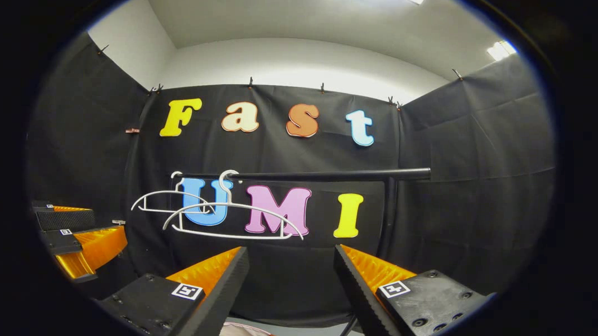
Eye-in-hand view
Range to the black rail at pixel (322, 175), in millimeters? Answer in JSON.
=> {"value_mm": 296}
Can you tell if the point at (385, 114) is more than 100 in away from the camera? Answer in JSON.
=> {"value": false}
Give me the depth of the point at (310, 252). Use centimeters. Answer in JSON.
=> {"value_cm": 89.8}
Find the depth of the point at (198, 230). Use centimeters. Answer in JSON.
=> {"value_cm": 83.2}
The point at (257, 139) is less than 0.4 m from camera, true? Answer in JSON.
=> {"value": false}
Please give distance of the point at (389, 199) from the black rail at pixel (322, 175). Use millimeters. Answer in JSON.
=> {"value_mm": 119}
